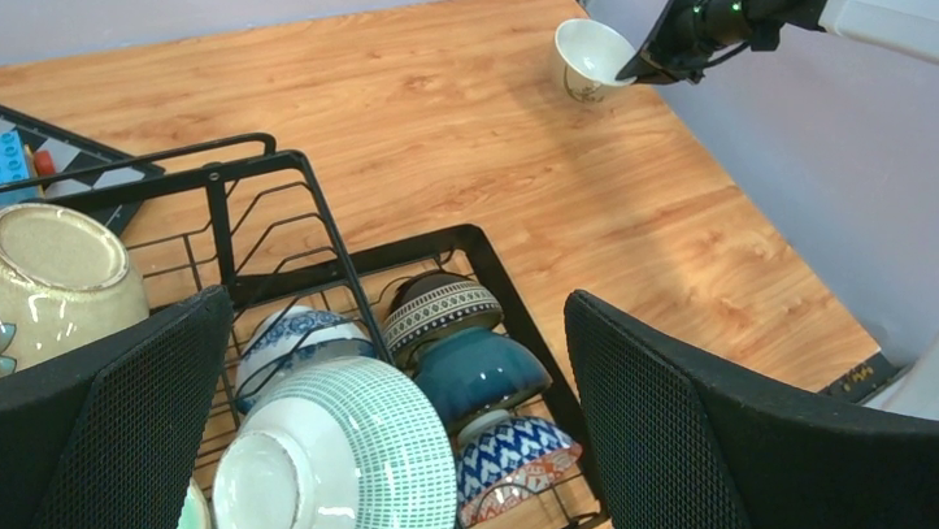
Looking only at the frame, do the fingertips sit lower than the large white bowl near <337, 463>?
No.
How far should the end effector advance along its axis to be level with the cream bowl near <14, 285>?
0.039 meters in the pointing direction.
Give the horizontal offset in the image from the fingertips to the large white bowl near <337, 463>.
0.022 meters left to line up with the large white bowl near <337, 463>.
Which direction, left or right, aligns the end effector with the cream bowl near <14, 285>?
For the cream bowl near <14, 285>, it's left.
